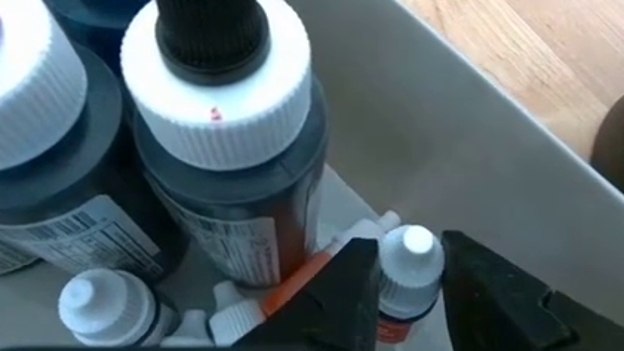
Suppose the small white-capped bottle at <116, 314> gets bumped rightward in the photo. Does that move it toward the centre?
1: yes
2: no
1: yes
If the small white-capped bottle at <116, 314> were slid sideways to the farther side edge of the photo, which edge would it reach, left or right?
1: left
2: right
2: right
